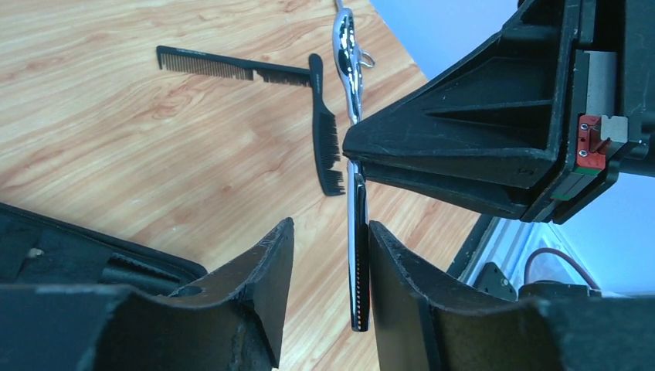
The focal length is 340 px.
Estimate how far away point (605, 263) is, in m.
0.61
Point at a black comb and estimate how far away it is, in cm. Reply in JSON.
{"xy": [178, 59], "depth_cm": 35.7}
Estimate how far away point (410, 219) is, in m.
0.45
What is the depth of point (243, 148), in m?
0.36
